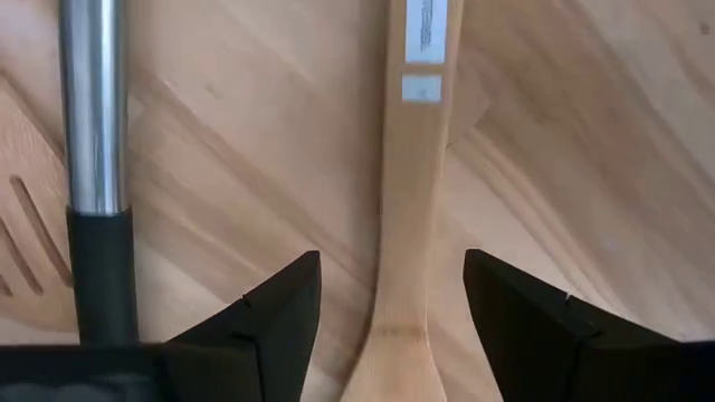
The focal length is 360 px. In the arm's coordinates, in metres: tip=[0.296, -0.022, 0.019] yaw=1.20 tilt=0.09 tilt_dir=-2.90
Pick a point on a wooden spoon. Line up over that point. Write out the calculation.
Wooden spoon: pixel (36, 275)
Going straight down, the gripper lands at: (395, 232)
Offset right in the picture ~ -0.135 m
Offset up in the picture ~ -0.016 m
Picture right, in the arm's axes = (cos(yaw), sin(yaw)) = (cos(1.20), sin(1.20)) = (0.362, 0.932)
Picture up, in the arm's axes = (-sin(yaw), cos(yaw)) = (-0.932, 0.362)
Move = offset right * picture right + offset up * picture up = -0.135 * (0.362, 0.932) + (-0.016) * (-0.932, 0.362) = (-0.034, -0.132) m
Goal = tip + move = (0.296, -0.022) + (-0.034, -0.132) = (0.262, -0.154) m
Distance to move = sqrt((-0.034)**2 + (-0.132)**2) = 0.136 m
Lined up already (within 0.02 m)? 0.136 >= 0.02, so no
